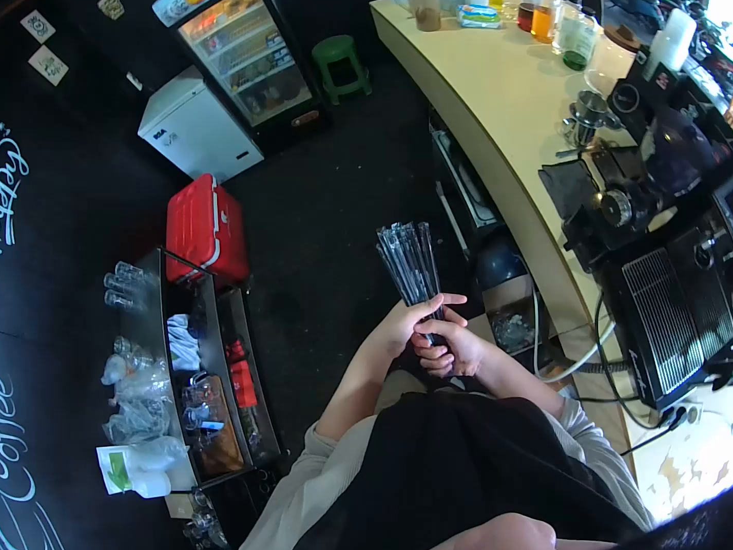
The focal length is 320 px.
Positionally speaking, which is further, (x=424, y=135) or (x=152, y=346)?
(x=424, y=135)

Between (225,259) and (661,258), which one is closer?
(661,258)

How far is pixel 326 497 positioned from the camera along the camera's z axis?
0.734 feet

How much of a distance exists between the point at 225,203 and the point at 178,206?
31.7 cm

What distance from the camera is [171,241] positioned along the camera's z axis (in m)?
1.584

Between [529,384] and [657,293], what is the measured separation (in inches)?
12.35

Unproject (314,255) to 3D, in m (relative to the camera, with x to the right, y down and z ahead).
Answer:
(-0.294, -0.109, 1.762)

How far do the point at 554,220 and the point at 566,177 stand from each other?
10.9 centimetres

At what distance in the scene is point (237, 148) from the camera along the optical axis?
6.349ft

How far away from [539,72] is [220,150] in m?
1.908

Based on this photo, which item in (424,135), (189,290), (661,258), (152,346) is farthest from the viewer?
(424,135)

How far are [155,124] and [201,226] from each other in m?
0.769

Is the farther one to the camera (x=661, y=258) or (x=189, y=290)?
(x=189, y=290)

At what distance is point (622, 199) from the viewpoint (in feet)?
1.156

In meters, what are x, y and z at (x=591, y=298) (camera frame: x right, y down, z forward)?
(0.431, 0.039, 0.495)

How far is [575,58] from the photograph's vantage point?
0.640m

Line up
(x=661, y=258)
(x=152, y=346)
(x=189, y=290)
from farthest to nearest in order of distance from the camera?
(x=189, y=290)
(x=152, y=346)
(x=661, y=258)

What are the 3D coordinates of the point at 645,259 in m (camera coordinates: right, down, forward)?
(0.504, -0.040, 0.406)

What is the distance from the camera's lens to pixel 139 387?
877 millimetres

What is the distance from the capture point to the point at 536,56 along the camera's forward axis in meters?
0.711

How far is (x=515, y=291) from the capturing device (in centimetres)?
110.5

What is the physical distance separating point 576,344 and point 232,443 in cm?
137.5

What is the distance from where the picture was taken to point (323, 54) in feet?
5.891
